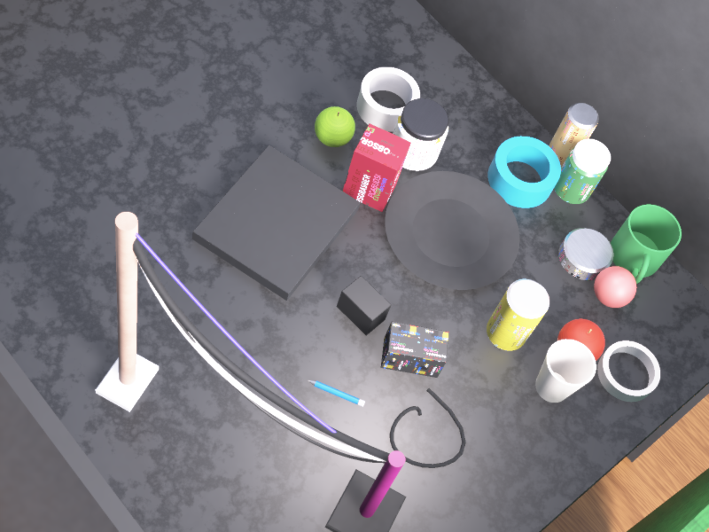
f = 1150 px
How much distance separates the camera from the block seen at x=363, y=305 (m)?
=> I'd estimate 1.73 metres.
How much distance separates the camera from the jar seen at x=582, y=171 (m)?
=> I'd estimate 1.88 metres.
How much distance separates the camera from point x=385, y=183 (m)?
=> I'd estimate 1.81 metres.
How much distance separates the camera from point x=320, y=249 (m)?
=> I'd estimate 1.80 metres.
